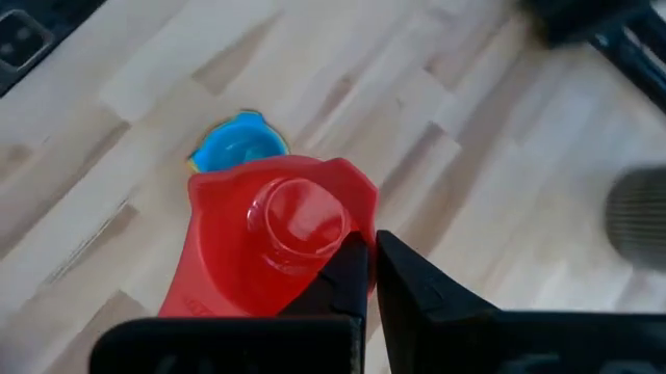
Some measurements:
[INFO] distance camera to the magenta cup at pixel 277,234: 0.123 m.
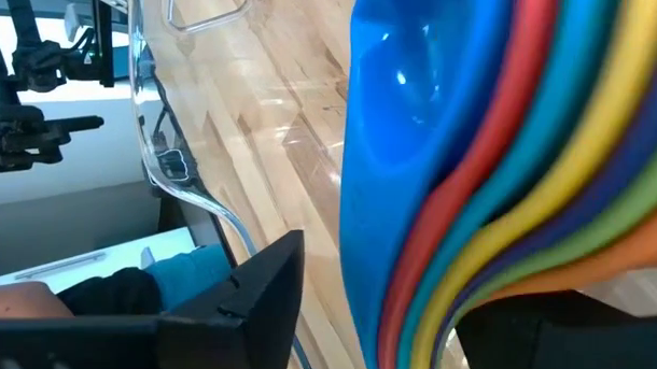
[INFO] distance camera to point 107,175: 2.787 m.
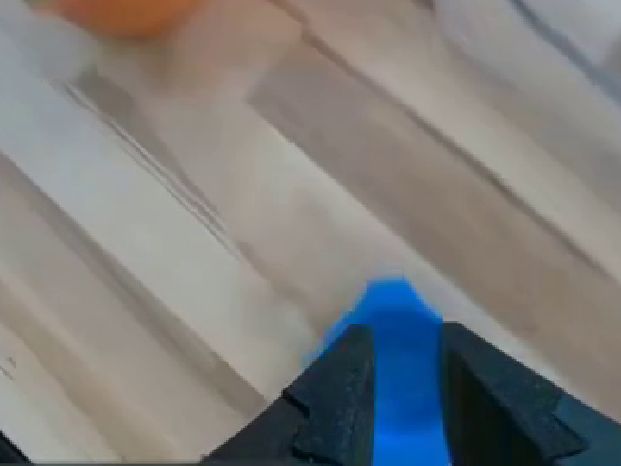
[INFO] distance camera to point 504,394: 0.071 m.
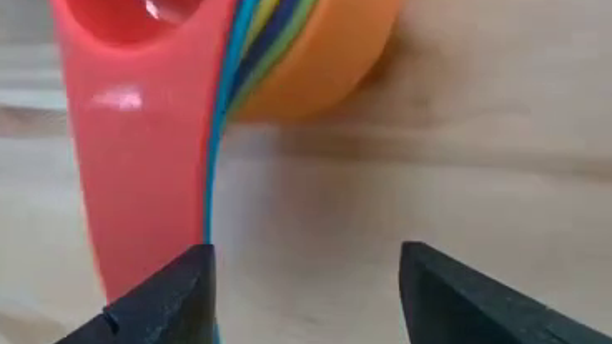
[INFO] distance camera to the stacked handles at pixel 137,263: 0.116 m.
